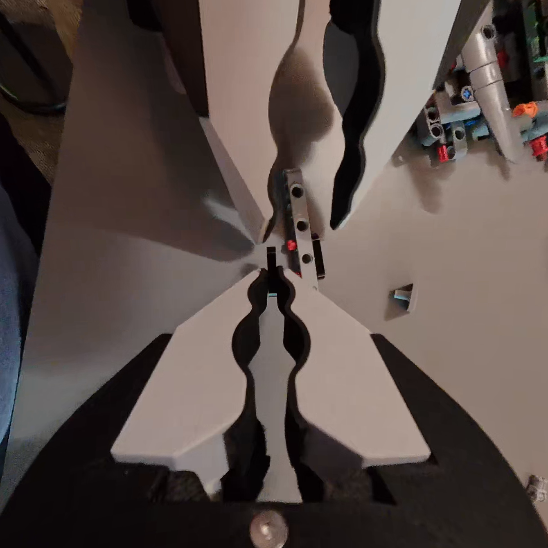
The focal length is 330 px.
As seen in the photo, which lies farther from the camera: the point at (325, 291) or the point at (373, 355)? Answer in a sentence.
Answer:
Of the point at (325, 291) and the point at (373, 355), the more distant from the viewpoint is the point at (325, 291).
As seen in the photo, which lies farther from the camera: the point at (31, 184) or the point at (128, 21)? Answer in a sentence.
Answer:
Of the point at (31, 184) and the point at (128, 21), the more distant from the viewpoint is the point at (31, 184).
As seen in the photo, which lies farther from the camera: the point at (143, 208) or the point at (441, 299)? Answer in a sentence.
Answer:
Of the point at (143, 208) and the point at (441, 299), the more distant from the viewpoint is the point at (441, 299).
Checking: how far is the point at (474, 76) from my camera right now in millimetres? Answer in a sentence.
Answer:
From the lens, the point at (474, 76) is about 154 mm away.
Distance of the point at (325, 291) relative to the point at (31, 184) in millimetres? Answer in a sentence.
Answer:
Going straight from the point at (31, 184) to the point at (325, 291) covers 170 mm.
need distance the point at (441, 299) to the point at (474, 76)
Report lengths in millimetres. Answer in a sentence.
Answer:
The distance from the point at (441, 299) to the point at (474, 76) is 108 mm.
